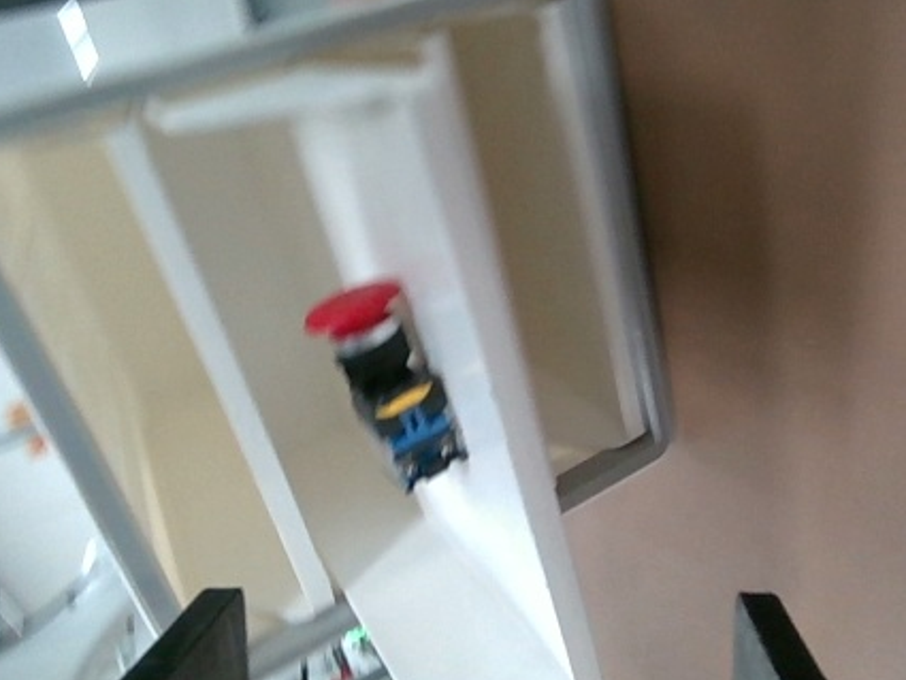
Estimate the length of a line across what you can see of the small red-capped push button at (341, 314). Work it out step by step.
Actual span ≈ 3.6 cm
Opposite edges: (306, 327), (397, 296)
Apparent span = √((397 − 306)² + (327 − 296)²) = 96 px
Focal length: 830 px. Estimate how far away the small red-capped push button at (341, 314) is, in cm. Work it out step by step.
Depth = focal length × actual span ÷ apparent span = 830 × 3.6 ÷ 96 = 31.1 cm
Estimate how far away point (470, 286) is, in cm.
22.9
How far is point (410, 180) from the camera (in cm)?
23.8
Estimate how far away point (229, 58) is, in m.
0.316
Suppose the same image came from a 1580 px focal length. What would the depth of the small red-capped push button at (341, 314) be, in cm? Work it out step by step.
Depth = focal length × actual span ÷ apparent span = 1580 × 3.6 ÷ 96 = 59.2 cm
